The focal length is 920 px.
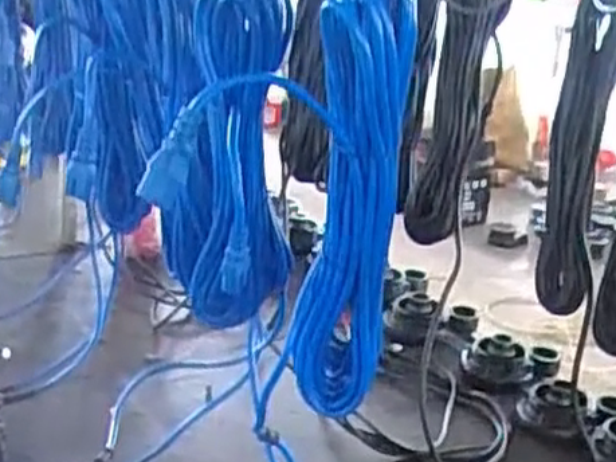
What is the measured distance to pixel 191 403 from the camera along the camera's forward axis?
135.5 cm

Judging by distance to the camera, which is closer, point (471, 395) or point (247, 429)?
point (247, 429)

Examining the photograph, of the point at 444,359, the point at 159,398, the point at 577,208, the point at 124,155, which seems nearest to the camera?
the point at 577,208

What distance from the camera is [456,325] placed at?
1.558 m

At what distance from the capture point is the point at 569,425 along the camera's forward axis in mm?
1315

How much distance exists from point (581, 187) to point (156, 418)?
676 millimetres

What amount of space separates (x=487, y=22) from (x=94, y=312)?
838 millimetres

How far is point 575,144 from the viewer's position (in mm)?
947

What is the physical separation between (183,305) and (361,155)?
0.969m

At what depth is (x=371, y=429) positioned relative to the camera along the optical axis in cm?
126.0

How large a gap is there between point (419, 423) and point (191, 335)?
0.450m

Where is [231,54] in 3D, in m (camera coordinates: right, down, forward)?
(-0.069, -0.159, 0.834)

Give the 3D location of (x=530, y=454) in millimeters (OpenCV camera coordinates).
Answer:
(318, 319, 1304)

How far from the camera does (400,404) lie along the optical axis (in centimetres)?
137.3

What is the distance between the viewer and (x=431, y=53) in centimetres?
109.0

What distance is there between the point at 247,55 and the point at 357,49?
0.667 feet

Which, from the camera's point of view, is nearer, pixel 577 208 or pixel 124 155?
pixel 577 208

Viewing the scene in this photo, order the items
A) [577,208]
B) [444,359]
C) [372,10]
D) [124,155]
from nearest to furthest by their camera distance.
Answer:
[372,10], [577,208], [124,155], [444,359]

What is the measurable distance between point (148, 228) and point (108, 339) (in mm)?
285

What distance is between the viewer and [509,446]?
1297 millimetres

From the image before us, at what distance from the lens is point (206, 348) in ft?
5.096

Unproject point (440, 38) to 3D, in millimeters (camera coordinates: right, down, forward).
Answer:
(153, -222, 1050)

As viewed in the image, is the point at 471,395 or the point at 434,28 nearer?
the point at 434,28
